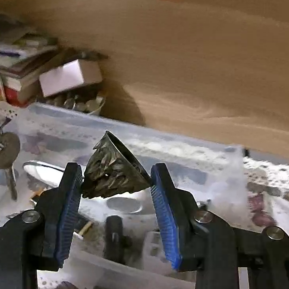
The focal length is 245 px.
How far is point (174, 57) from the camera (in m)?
0.344
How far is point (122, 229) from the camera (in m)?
0.219
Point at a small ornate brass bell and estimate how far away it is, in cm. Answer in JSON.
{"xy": [113, 170], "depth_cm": 11.2}
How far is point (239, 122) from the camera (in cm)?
35.4
